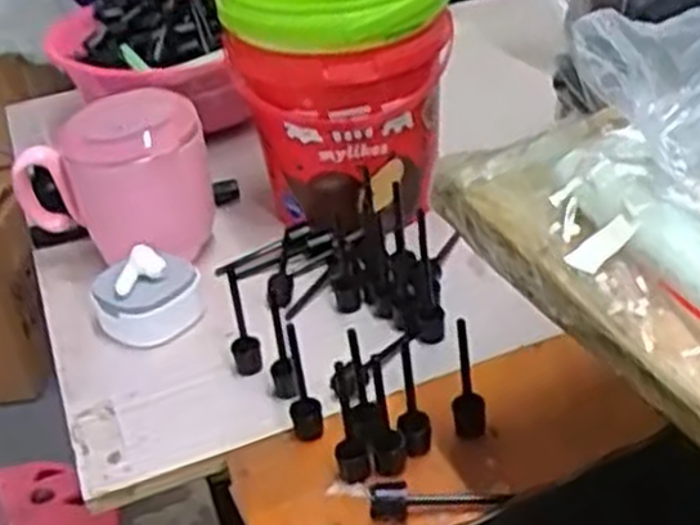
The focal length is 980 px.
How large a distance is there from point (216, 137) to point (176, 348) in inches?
9.31

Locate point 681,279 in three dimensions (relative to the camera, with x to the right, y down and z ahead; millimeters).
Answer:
(101, 5, 294)

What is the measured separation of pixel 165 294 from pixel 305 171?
10.9cm

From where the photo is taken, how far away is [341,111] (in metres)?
0.539

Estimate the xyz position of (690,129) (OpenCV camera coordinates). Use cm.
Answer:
(11.0, -4.3, 30.8)

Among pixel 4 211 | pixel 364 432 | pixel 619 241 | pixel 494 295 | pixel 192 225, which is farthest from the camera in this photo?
pixel 4 211

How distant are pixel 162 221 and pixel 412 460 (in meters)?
0.249

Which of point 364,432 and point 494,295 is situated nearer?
point 364,432

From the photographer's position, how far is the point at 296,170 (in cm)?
57.7

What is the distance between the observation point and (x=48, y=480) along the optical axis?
142.8 cm

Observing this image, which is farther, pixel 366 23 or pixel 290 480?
pixel 366 23

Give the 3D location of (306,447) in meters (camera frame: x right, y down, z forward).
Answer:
(-0.020, 0.085, 0.457)

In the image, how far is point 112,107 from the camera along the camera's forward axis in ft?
1.925

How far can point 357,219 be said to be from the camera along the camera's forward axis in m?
0.568

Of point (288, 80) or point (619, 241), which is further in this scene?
point (288, 80)

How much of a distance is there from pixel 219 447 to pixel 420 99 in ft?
0.734

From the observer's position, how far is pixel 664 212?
315mm

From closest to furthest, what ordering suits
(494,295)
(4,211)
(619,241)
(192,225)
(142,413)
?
1. (619,241)
2. (142,413)
3. (494,295)
4. (192,225)
5. (4,211)

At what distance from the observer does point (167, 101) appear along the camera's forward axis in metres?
0.568

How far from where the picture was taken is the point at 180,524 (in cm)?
139.1

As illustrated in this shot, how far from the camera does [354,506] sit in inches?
16.66

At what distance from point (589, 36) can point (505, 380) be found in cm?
21.3

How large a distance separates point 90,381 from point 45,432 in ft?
3.976
